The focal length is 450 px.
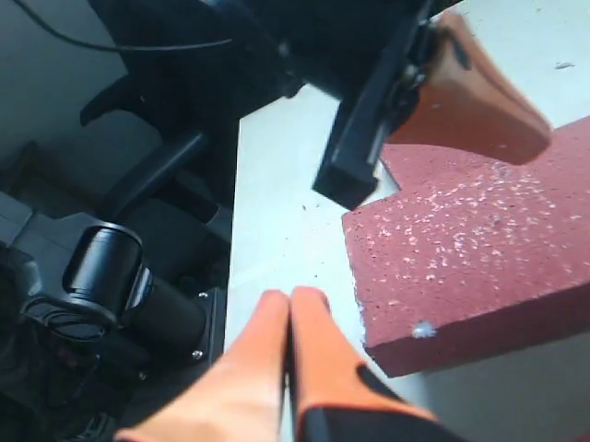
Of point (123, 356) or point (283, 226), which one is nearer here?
point (123, 356)

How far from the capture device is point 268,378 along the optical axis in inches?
2.98

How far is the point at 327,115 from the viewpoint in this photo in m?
0.719

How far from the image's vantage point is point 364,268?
33.7 centimetres

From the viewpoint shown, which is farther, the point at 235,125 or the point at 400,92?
the point at 235,125

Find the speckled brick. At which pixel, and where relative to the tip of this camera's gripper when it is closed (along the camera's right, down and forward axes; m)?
(479, 250), offset (0.122, -0.001, 0.179)

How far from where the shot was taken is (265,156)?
2.418 ft

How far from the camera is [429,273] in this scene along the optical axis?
0.306m

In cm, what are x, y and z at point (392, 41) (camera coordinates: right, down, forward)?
(3.9, -6.4, 18.1)

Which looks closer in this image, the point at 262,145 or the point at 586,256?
the point at 586,256

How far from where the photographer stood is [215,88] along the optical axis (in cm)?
90.4

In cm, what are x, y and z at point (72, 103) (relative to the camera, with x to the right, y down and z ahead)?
(-84.1, -37.4, 173.9)

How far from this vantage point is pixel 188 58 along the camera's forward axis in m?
0.866

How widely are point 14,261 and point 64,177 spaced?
1684 millimetres

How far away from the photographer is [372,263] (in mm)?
336

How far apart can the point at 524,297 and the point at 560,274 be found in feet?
0.080

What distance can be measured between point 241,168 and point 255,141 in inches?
2.58

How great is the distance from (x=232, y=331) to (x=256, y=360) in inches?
17.73
